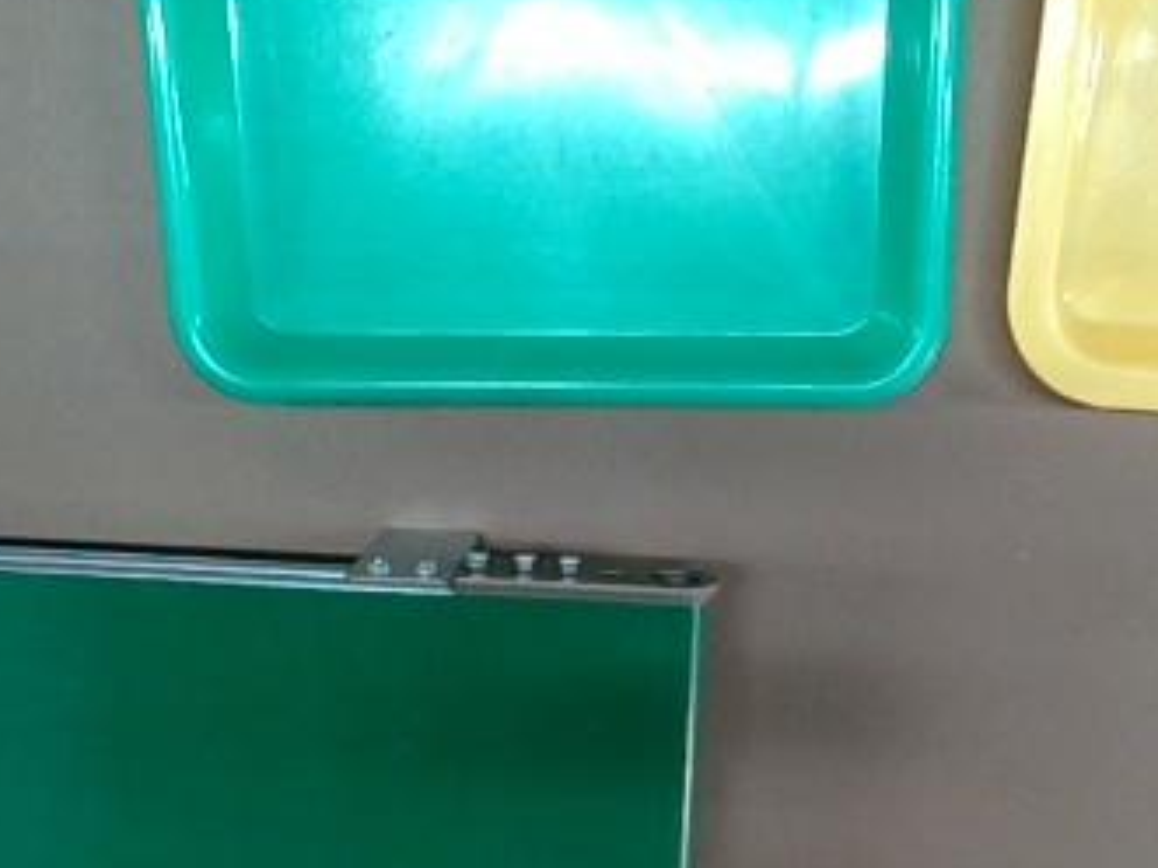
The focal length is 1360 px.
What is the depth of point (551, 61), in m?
0.435
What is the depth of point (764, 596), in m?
0.486
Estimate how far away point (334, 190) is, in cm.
44.8
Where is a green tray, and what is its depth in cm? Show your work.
Location: (551, 78)
Endpoints: (152, 92), (953, 92)
Size in pixels = 953 - 152 = 801 px
Physical size ≈ 24.9 cm
Distance = focal length × physical size / size in pixels = 1360 × 24.9 / 801 = 42.3 cm
